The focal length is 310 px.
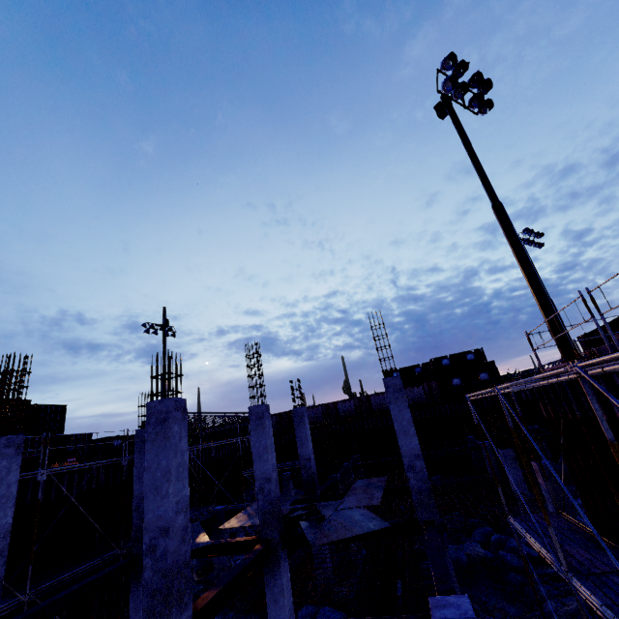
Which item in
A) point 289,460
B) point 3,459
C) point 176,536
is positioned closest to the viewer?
point 176,536

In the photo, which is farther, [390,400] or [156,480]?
[390,400]

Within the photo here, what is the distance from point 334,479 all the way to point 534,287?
1531 cm

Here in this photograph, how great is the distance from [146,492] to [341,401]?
1272 inches

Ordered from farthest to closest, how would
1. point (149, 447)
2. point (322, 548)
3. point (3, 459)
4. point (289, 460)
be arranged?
point (289, 460) > point (322, 548) > point (3, 459) > point (149, 447)

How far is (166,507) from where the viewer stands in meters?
6.05

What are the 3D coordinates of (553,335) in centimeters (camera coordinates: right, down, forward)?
(721, 76, 913)

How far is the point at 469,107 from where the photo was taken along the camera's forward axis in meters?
12.3

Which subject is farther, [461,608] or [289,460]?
[289,460]

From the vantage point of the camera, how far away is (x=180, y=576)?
5852mm

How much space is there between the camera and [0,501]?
7.50 meters

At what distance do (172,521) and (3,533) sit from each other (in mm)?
5023

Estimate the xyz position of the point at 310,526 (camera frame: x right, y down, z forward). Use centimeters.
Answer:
(5, 721, 1027)

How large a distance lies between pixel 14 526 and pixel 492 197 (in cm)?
2212

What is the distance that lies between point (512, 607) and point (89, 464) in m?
18.8

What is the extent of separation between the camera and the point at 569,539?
805cm

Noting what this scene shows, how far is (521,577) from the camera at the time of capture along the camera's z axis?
1200cm

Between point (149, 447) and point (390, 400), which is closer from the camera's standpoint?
point (149, 447)

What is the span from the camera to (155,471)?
250 inches

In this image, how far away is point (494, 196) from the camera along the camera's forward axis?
35.5ft

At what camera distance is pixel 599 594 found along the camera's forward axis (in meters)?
5.84

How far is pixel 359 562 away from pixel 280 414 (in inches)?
871

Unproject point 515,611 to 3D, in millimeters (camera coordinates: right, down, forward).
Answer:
(6853, 10078, 10320)
